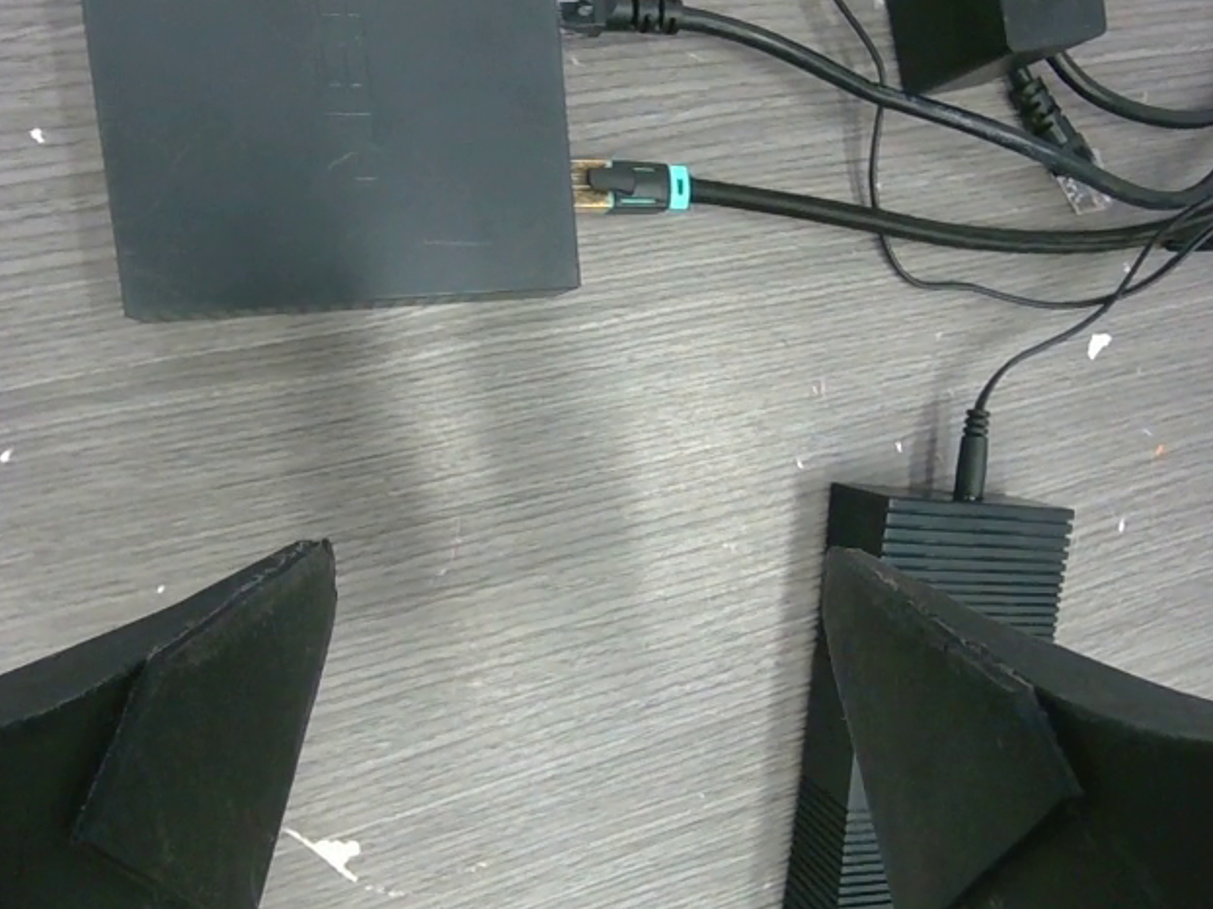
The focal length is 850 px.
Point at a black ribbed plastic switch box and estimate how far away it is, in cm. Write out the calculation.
Position in the image: (972, 30)
Edges: (894, 38), (1093, 38)
Apparent size = 1093 - 894 = 199 px
Real size ≈ 5.2 cm
Distance = focal length × real size / apparent size = 850 × 5.2 / 199 = 22.2 cm
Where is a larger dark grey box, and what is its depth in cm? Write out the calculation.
Position in the image: (334, 118)
Edges: (104, 152), (564, 123)
Apparent size = √((564 - 104)² + (152 - 123)²) = 461 px
Real size ≈ 9.8 cm
Distance = focal length × real size / apparent size = 850 × 9.8 / 461 = 18.1 cm
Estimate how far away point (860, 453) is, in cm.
25.4
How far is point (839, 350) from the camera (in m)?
0.25
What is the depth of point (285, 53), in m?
0.18
